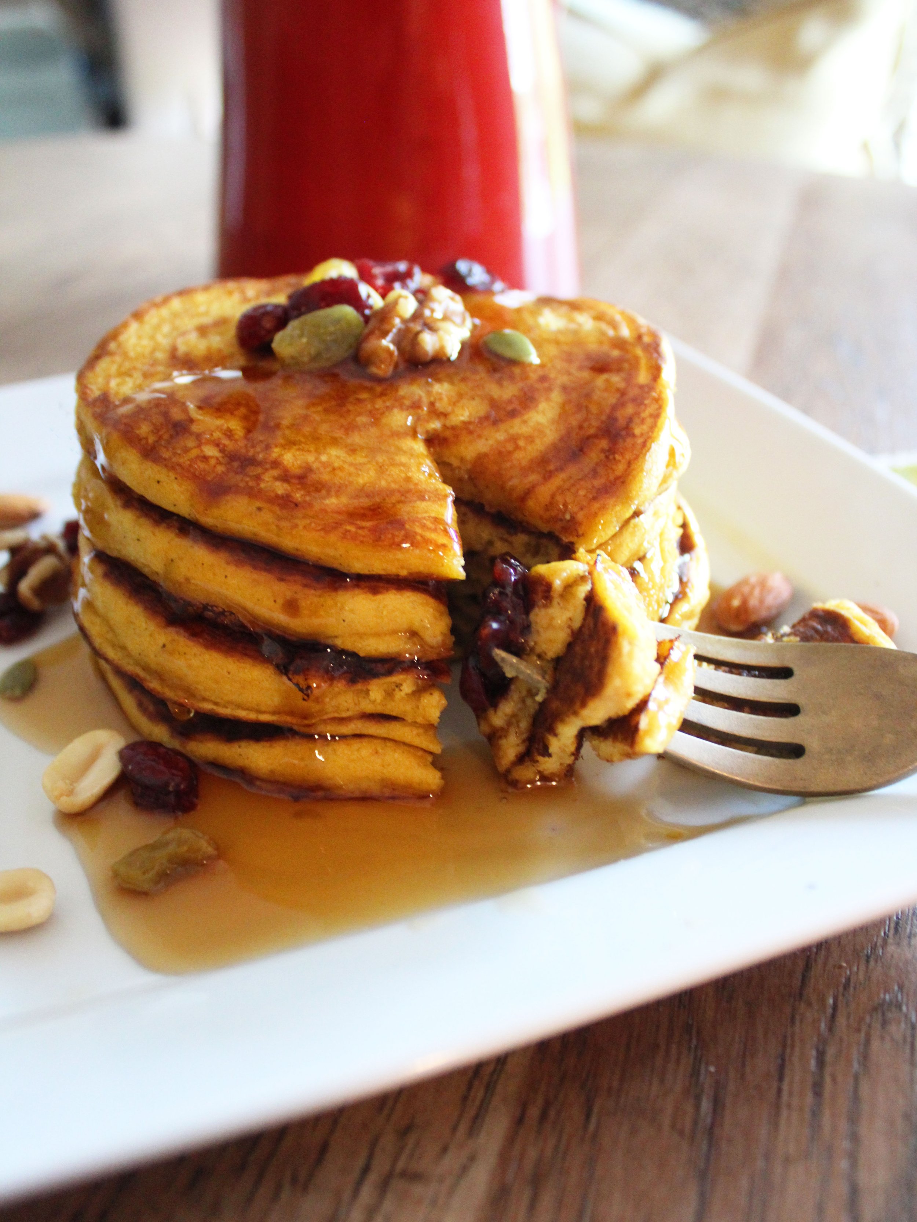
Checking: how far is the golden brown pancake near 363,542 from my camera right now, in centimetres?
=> 23.5 cm from the camera.
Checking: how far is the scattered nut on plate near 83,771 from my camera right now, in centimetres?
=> 25.6 cm from the camera.
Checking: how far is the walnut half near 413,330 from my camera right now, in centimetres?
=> 26.9 cm from the camera.
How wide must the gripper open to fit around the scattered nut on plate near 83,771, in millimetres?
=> My estimate is 9 mm.
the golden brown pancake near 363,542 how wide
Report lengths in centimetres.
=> About 9.6 cm across.
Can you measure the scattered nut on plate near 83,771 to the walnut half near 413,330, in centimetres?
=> I get 9.0 cm.
